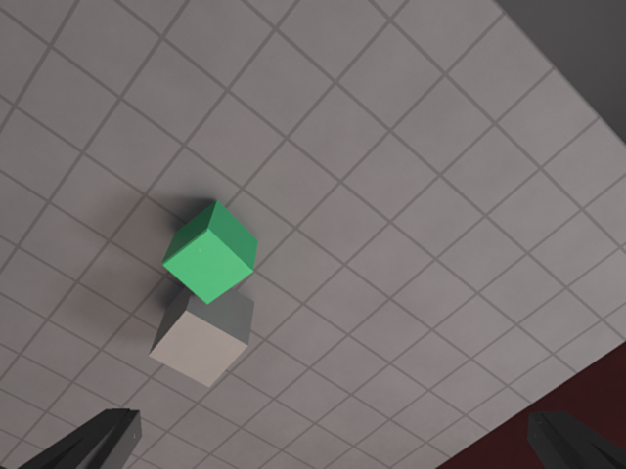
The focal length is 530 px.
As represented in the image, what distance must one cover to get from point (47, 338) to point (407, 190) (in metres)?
0.30

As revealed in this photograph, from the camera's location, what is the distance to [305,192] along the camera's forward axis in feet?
1.18

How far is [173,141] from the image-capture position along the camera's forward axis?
0.34 m

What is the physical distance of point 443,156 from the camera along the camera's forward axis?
347 mm

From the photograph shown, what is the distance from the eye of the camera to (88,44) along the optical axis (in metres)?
0.31

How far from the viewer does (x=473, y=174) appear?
0.35 m

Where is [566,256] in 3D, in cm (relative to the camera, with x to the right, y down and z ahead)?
(18.5, 1.6, 38.6)

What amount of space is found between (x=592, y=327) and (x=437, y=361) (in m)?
0.12

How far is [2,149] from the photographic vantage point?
34.2 centimetres

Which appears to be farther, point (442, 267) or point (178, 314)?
point (442, 267)

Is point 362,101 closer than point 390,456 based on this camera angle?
Yes

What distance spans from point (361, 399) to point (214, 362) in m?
0.15

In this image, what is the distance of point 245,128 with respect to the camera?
1.105ft

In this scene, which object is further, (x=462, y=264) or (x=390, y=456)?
(x=390, y=456)

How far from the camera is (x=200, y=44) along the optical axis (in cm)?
31.1

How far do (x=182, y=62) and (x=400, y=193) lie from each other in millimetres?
163

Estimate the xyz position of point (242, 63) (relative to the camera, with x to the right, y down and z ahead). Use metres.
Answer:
(-0.042, -0.102, 0.317)

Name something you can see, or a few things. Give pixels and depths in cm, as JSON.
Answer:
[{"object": "block", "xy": [211, 253], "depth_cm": 33.4}]
